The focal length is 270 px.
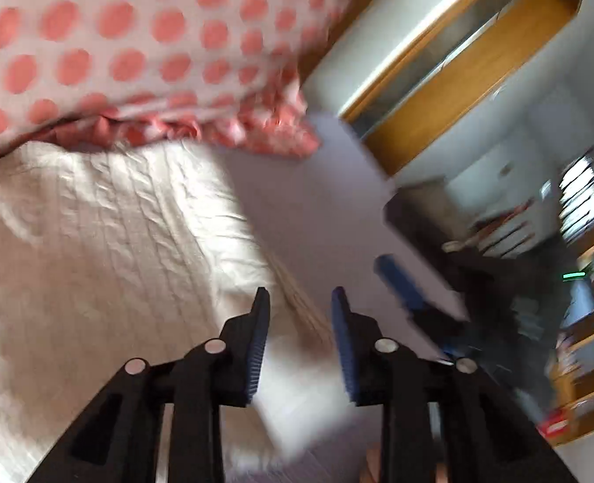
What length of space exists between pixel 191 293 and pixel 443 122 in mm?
1394

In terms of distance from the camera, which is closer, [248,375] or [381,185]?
[248,375]

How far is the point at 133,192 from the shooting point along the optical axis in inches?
7.16

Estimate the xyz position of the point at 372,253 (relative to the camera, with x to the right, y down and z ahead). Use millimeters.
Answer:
(94, 15, 328)

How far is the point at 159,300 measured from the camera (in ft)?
0.50

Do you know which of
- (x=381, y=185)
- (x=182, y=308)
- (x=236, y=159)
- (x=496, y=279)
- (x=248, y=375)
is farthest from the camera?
(x=381, y=185)

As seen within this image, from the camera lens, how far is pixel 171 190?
0.20 meters

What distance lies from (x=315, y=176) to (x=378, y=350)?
12.03 inches

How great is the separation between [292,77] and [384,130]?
1.26 m

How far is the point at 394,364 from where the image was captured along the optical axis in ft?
0.23

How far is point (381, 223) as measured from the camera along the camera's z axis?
0.38 m

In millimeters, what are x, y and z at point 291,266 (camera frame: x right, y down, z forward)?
(-5, 23, 246)

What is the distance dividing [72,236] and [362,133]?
1.60 m

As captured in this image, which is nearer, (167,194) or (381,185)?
(167,194)

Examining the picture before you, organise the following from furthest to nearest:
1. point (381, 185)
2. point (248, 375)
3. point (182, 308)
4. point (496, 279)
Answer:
point (381, 185), point (182, 308), point (496, 279), point (248, 375)

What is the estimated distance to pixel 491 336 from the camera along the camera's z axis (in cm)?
10.9

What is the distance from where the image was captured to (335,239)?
30.3 centimetres

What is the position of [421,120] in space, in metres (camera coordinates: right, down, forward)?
(0.655, -0.631, 1.208)

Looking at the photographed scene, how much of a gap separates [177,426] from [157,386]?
0.02 meters

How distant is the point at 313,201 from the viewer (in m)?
0.32

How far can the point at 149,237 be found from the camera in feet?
0.55

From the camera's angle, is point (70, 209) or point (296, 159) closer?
point (70, 209)

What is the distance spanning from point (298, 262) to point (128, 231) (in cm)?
15.3
